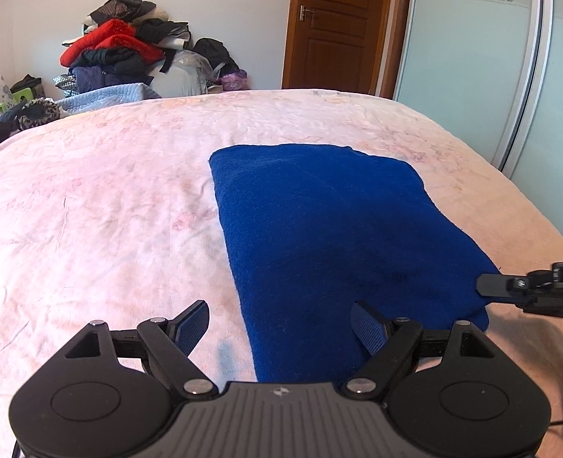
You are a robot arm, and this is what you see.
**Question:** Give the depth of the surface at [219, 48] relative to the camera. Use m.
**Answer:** 1.775 metres or so.

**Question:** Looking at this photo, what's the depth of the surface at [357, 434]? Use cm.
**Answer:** Somewhere near 4.3 centimetres.

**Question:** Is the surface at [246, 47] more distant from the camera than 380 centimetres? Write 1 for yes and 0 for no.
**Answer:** 0

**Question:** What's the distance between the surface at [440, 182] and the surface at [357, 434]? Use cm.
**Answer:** Looks like 41.9 centimetres.

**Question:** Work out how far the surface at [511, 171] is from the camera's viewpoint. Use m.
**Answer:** Around 0.667 metres.

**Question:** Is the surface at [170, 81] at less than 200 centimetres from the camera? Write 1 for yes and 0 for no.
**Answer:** 1

